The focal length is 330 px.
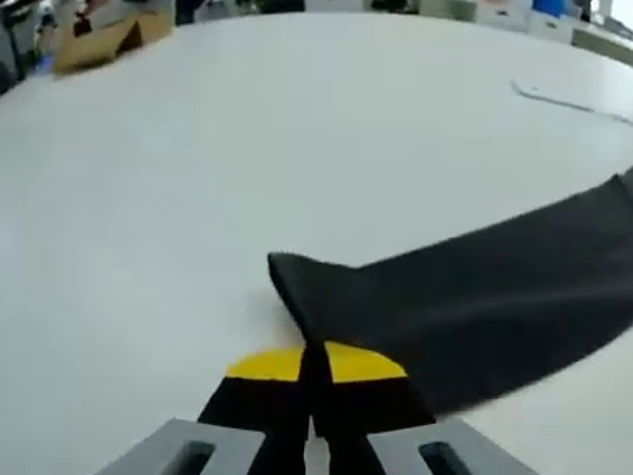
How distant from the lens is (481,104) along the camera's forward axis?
32.9 cm

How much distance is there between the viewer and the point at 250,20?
0.799 metres

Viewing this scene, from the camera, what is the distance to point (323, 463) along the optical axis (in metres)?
0.118

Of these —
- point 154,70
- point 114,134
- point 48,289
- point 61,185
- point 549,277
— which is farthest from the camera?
point 154,70

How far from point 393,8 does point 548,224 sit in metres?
5.022

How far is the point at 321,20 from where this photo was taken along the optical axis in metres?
0.714

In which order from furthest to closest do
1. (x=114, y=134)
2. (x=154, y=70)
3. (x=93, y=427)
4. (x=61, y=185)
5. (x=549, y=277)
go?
1. (x=154, y=70)
2. (x=114, y=134)
3. (x=61, y=185)
4. (x=549, y=277)
5. (x=93, y=427)

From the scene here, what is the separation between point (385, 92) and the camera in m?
0.353

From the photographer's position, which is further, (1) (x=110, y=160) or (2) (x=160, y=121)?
(2) (x=160, y=121)

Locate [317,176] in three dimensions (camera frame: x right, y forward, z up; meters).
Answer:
(0.001, 0.245, 0.046)

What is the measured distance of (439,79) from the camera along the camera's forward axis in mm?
386

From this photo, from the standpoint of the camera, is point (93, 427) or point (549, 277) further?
point (549, 277)

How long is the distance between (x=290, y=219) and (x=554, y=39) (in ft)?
8.299

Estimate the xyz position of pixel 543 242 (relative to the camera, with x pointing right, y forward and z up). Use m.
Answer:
(0.148, 0.178, -0.007)

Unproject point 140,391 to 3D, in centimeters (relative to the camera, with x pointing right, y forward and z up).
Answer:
(-9.1, 14.1, -8.3)

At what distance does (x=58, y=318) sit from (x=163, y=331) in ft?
0.299

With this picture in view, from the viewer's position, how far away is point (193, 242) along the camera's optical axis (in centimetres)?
20.7

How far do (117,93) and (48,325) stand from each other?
45.4cm

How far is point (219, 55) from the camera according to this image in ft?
1.747

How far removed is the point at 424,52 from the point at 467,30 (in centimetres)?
32.9

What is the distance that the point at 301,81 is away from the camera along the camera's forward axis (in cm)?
39.1

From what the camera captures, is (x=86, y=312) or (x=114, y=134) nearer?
(x=86, y=312)

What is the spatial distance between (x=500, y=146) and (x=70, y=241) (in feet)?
1.271
